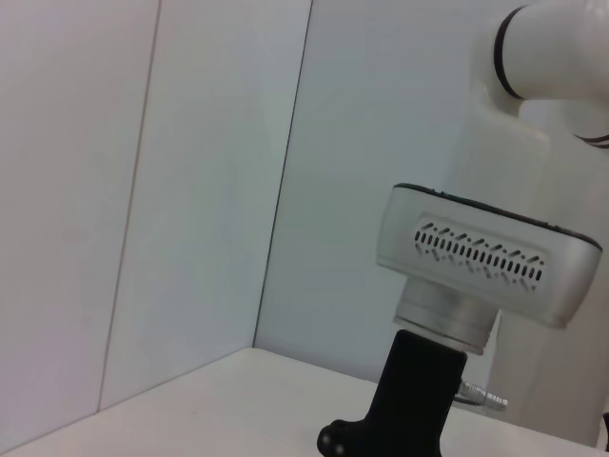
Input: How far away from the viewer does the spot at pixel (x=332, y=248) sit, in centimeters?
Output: approximately 98.0 centimeters
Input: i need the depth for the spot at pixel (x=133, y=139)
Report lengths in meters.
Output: approximately 0.621 meters
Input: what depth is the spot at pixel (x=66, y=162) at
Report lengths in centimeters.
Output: approximately 54.0 centimeters
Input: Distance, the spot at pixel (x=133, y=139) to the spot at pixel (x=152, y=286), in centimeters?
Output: approximately 18.6 centimeters
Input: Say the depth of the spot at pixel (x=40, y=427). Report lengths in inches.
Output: approximately 22.9 inches
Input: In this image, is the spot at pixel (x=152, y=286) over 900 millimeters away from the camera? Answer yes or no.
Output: no
